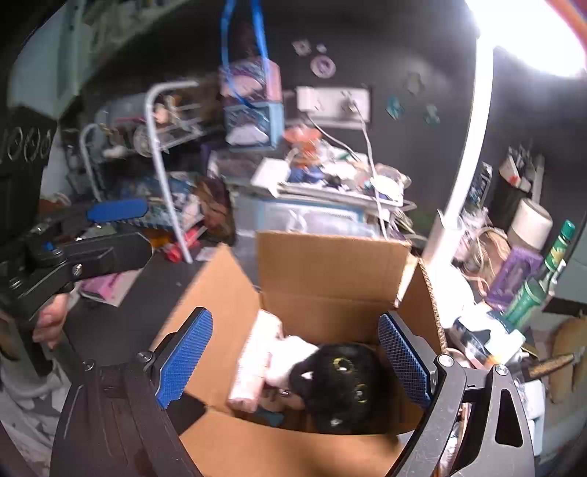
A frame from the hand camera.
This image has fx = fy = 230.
I'm wondering how far the black furry plush toy near (341, 389) is from the open cardboard box near (330, 275).
Straight line: 10.7 centimeters.

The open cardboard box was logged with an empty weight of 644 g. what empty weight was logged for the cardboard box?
The cardboard box's logged empty weight is 644 g.

Need the closer of the black furry plush toy near (341, 389) and the open cardboard box near (330, 275) to the camera.
It's the black furry plush toy.

From this vantage point, how far off is the point at (221, 199)?
44.3 centimeters from the camera.

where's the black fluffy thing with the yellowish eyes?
In the cardboard box

closer one? the point at (250, 157) / the white lamp post near (466, 146)
It's the white lamp post near (466, 146).

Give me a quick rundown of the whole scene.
A cluttered black work surface seen from a gripper camera, with two blue-padded gripper fingers in the foreground. Between them is an open cardboard box with soft toys inside, and behind it are shelves of odds and ends, cables and a bright white lamp. Another gripper and part of a person's hand show at the left edge.

